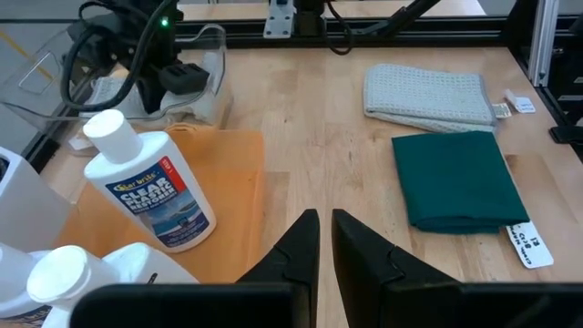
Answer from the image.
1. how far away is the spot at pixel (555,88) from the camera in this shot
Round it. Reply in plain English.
Estimated at 57 centimeters.
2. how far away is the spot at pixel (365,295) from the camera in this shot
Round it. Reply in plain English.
Estimated at 7 centimeters.
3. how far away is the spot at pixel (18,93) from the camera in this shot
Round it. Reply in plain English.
Estimated at 38 centimeters.
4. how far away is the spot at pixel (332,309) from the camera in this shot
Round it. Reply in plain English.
Estimated at 28 centimeters.
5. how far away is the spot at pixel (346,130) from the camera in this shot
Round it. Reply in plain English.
Estimated at 42 centimeters.
